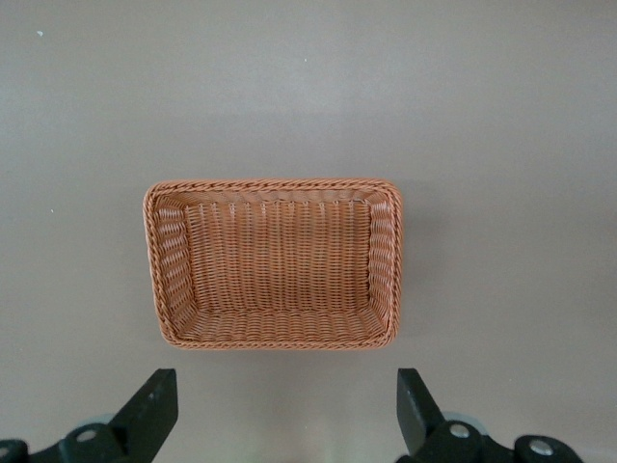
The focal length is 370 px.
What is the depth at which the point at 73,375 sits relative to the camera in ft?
1.997

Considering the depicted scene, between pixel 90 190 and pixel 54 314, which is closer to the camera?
pixel 90 190

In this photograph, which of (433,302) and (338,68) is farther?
(433,302)

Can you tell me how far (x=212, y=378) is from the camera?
0.606 m

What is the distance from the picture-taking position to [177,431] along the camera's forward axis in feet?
2.059

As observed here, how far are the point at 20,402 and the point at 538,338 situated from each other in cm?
85.3

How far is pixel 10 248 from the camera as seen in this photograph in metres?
0.563

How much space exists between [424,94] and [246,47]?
249mm

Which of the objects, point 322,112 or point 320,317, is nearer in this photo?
point 322,112

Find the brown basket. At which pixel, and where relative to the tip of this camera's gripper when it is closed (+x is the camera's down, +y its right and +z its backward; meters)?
[275,265], offset (-0.017, -0.044, -0.399)

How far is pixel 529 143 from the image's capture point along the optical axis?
0.520 meters

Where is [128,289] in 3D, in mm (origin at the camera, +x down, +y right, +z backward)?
(84, -283, -575)

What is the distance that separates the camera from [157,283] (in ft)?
1.684

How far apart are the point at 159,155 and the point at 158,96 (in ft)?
0.262

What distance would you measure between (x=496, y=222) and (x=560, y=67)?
0.221 metres

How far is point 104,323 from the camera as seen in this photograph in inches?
23.14

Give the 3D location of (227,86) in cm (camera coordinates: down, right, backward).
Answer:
(-20.4, -11.6, -50.9)

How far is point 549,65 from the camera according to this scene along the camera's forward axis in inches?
19.57
